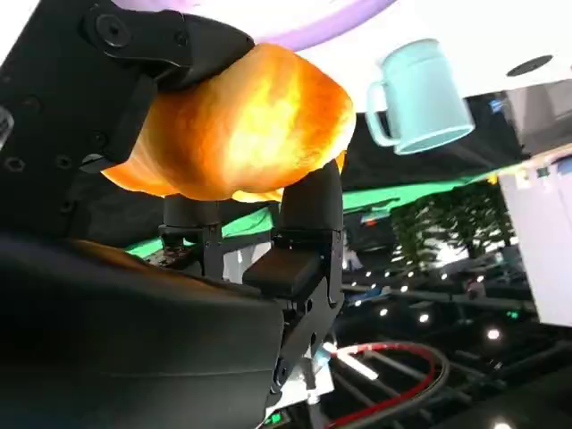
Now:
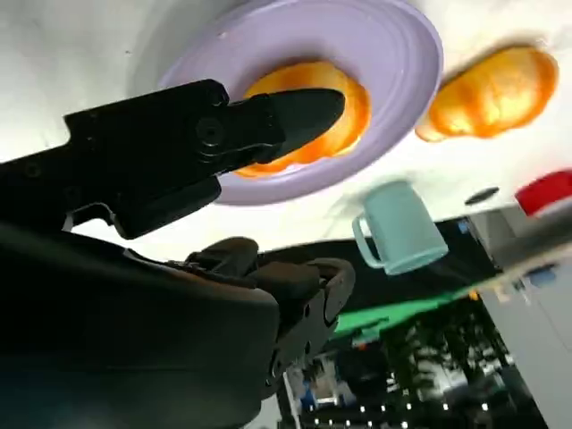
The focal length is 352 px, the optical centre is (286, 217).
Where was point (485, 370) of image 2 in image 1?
[488, 248]
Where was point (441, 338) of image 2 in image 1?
[451, 218]
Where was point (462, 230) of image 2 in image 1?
[494, 108]
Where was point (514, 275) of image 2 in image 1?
[541, 162]
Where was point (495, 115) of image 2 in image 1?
out of view
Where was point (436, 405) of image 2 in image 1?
[435, 274]
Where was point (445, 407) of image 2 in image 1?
[443, 276]
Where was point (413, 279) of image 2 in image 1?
[430, 160]
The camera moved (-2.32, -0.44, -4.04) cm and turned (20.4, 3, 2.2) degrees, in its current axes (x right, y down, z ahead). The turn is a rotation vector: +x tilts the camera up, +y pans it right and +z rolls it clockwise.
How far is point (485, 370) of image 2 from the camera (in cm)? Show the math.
Match in image 1: (488, 248)
Lens distortion: small
Without the rotation = (488, 248) rotated by (-20.4, -3, -2.2) degrees = (486, 373)
Disparity in y = 373 - 370 = 3 px, too small to triangulate
Depth ~ 357.3 cm
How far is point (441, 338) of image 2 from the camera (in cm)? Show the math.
Match in image 1: (451, 218)
Lens distortion: small
Without the rotation = (451, 218) rotated by (-20.4, -3, -2.2) degrees = (441, 341)
Disparity in y = 341 - 338 = 3 px, too small to triangulate
Depth ~ 384.9 cm
